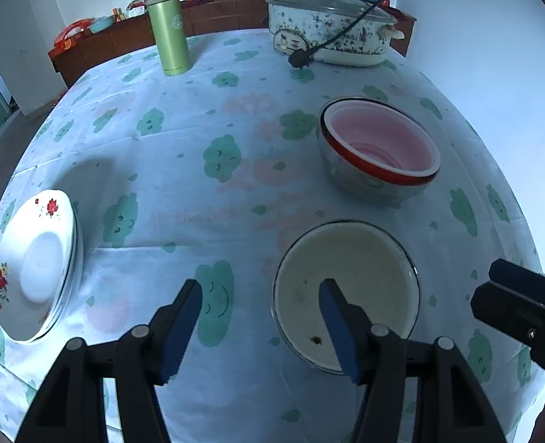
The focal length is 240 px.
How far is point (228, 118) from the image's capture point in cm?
29.3

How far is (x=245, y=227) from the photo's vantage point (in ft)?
0.705

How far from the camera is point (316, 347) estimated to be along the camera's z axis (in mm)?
165

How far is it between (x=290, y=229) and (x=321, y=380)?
0.132 meters

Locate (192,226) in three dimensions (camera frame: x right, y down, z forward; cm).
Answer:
(-7.5, 0.5, 21.5)

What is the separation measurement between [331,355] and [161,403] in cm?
14.3

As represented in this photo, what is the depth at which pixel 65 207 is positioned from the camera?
0.584ft

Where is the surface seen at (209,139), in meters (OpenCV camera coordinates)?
(-0.076, -0.101, 0.274)

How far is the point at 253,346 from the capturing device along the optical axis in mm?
165

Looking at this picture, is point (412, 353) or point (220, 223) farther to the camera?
point (220, 223)

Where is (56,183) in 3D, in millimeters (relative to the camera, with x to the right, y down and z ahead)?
(-321, -58, 247)

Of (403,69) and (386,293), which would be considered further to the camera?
(403,69)

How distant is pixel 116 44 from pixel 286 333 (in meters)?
2.563

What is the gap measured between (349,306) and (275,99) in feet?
1.014

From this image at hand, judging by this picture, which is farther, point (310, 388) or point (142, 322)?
point (142, 322)

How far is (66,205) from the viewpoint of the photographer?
7.00 inches

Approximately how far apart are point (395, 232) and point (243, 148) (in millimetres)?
187

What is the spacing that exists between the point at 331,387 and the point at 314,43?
0.497m

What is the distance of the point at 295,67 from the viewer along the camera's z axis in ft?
1.187

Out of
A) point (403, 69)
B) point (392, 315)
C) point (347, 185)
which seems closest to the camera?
point (392, 315)

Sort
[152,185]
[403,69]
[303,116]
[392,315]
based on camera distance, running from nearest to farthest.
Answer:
[392,315] → [152,185] → [303,116] → [403,69]

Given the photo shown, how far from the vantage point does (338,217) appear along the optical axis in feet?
0.724

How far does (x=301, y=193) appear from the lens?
9.17 inches
